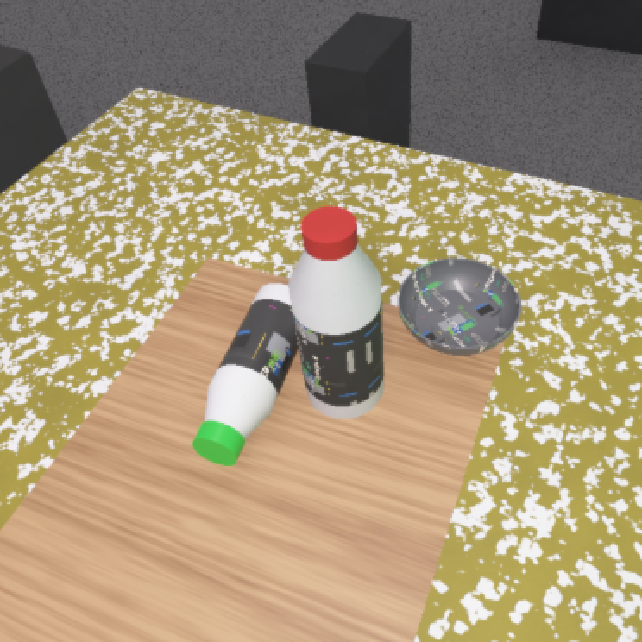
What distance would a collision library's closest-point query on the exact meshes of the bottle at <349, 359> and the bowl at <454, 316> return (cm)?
~2.7 cm

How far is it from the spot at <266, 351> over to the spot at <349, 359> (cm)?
~6.5 cm

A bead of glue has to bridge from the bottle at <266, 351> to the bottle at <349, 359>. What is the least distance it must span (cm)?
~0.8 cm

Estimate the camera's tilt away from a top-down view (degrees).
~41°

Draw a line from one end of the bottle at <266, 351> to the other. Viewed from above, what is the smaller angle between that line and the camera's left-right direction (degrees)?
~72°

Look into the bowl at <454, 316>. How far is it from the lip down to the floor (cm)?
~2.1 cm

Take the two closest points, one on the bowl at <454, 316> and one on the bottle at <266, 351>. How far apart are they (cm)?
~6.1 cm

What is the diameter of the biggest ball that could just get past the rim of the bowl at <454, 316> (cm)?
~8.4 cm

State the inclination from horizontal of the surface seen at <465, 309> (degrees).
~0°

